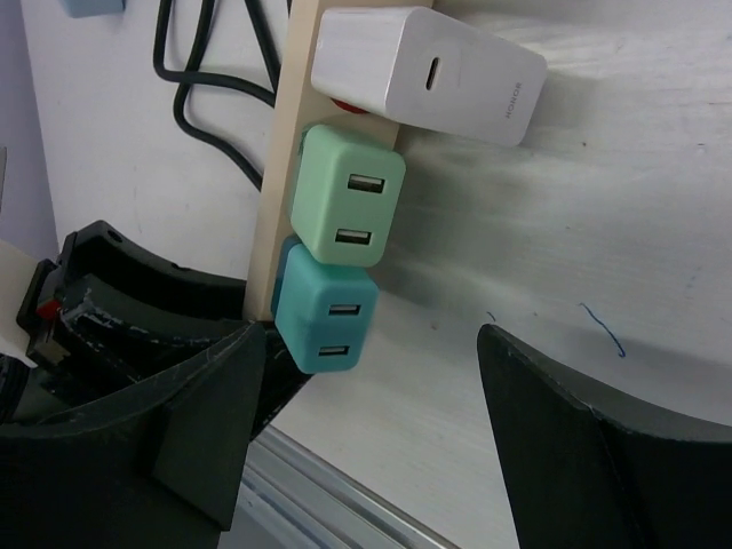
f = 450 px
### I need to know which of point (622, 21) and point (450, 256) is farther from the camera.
point (450, 256)

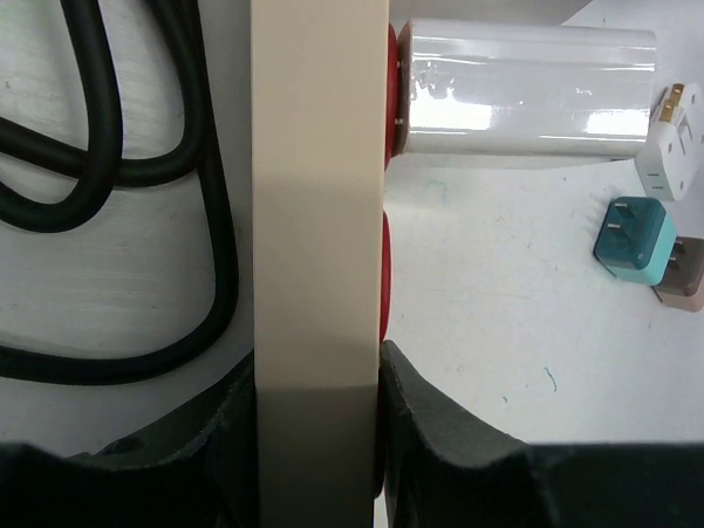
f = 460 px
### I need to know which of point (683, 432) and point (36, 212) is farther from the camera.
point (683, 432)

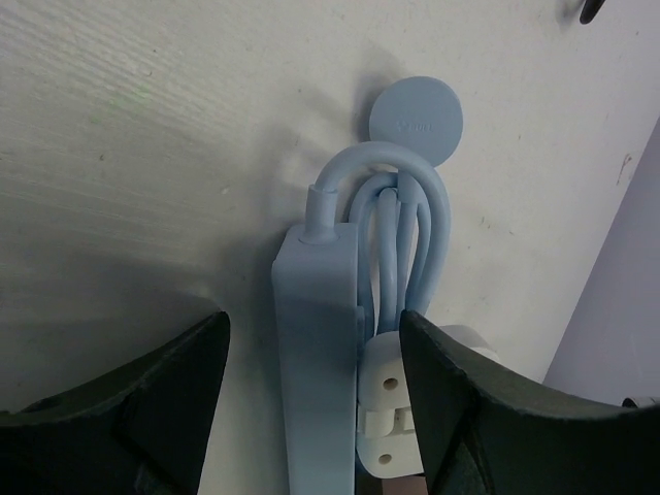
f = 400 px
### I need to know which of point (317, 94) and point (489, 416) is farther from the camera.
point (317, 94)

